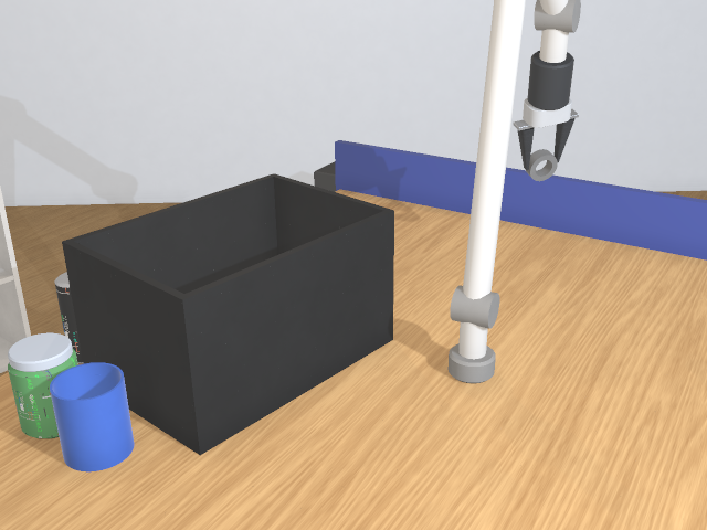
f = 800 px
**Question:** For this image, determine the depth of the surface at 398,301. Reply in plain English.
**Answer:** From the viewpoint of this photo, the surface at 398,301 is 139 cm away.

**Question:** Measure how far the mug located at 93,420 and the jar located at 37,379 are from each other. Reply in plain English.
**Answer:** The actual distance between the mug located at 93,420 and the jar located at 37,379 is close to 10 cm.

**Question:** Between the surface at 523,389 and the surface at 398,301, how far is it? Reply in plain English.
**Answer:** The vector from the surface at 398,301 to the surface at 523,389 has a length of 32 cm.

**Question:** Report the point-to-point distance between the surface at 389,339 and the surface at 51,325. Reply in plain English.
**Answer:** In the real scene, the surface at 389,339 and the surface at 51,325 are separated by 176 cm, point to point.

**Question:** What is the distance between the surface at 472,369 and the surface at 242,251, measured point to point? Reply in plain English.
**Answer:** The direct distance between the surface at 472,369 and the surface at 242,251 works out to 43 cm.

